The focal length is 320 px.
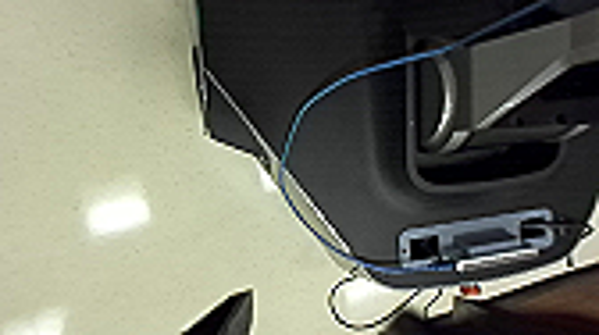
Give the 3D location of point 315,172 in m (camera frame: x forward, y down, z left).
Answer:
(0.394, 0.006, -0.020)

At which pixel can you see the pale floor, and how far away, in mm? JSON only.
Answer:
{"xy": [98, 133], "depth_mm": 674}

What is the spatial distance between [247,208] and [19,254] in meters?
0.491

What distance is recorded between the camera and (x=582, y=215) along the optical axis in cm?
47.7

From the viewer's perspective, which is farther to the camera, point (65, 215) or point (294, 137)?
point (65, 215)

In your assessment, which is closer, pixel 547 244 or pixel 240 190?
pixel 547 244

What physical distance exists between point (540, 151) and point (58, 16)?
2.828 ft

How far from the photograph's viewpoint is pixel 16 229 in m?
0.681

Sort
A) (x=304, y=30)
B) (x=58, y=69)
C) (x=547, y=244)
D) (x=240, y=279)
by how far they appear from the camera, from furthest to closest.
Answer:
(x=240, y=279) > (x=58, y=69) > (x=547, y=244) > (x=304, y=30)

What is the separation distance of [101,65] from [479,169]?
709 millimetres

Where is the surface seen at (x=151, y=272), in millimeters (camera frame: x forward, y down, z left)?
(737, 240, 337)

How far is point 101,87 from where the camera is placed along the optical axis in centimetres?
66.0

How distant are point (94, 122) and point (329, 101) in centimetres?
54.0

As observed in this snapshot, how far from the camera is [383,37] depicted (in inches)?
15.21

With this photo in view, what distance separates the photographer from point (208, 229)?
0.741m

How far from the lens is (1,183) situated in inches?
26.24

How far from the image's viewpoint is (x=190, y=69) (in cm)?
67.2

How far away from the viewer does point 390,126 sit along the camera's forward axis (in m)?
0.394
